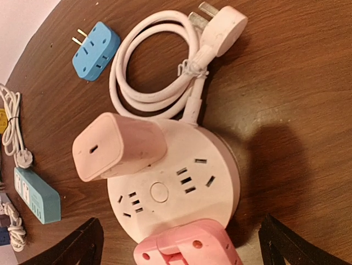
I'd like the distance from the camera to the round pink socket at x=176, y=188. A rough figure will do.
~0.11 meters.

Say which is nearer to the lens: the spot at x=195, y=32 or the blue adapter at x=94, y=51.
The spot at x=195, y=32.

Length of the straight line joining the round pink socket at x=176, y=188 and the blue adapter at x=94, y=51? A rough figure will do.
~0.17 meters.

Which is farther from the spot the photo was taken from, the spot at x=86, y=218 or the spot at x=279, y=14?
The spot at x=86, y=218.

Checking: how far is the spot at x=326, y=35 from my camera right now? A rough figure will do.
~0.10 meters.

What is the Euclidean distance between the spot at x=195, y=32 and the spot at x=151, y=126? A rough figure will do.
~0.08 meters.

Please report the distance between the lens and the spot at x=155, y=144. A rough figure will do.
~0.11 meters.

